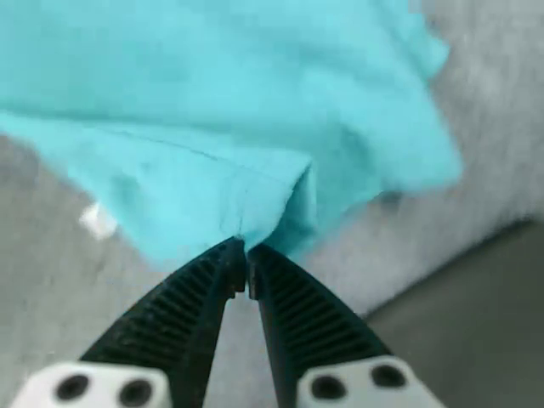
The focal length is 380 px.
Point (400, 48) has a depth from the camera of 14.2 cm.
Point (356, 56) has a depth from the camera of 14.4 cm.
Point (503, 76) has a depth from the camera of 15.9 cm.
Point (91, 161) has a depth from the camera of 16.4 cm.
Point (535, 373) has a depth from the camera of 20.9 cm.
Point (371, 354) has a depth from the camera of 8.4 cm.
